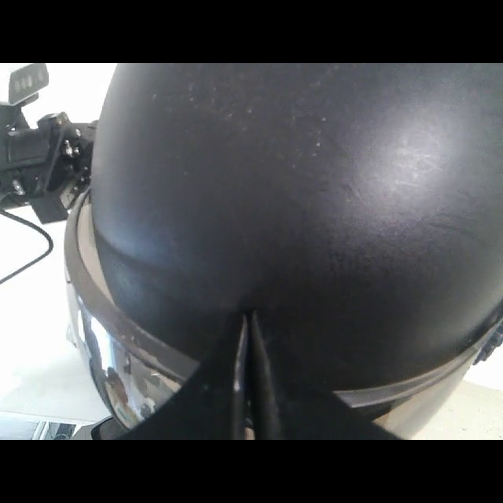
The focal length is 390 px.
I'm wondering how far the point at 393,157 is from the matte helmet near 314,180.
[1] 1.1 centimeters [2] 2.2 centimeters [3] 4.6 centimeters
2
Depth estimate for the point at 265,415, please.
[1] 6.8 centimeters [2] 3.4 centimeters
1
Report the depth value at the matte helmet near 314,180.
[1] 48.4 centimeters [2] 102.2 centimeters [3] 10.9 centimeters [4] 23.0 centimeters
3
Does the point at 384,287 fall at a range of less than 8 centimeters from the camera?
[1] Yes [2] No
2
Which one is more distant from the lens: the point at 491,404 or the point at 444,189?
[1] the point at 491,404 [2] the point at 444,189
1
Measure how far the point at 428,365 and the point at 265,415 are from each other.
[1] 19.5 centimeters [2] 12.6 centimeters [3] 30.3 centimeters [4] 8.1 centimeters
4
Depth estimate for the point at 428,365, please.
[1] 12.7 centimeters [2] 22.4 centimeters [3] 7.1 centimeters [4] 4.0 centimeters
1
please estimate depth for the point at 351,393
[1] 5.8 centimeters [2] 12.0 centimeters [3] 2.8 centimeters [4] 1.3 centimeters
2
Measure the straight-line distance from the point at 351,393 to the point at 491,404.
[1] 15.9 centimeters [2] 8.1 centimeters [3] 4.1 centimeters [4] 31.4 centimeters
4
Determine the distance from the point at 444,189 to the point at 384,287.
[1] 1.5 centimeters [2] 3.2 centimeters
2
